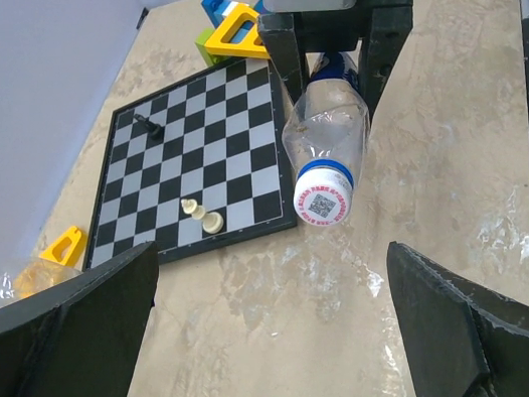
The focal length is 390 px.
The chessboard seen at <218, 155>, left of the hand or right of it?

Left

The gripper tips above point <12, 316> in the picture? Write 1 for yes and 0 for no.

1

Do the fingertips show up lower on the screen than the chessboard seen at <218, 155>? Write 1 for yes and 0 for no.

1

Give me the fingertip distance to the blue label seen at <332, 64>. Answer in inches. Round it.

7 in

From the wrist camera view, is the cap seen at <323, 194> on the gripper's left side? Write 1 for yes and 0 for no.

0

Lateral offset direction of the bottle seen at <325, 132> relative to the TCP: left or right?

Right

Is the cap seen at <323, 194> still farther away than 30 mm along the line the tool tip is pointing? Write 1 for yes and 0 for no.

1

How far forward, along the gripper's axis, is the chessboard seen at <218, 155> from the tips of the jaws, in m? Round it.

0.30 m

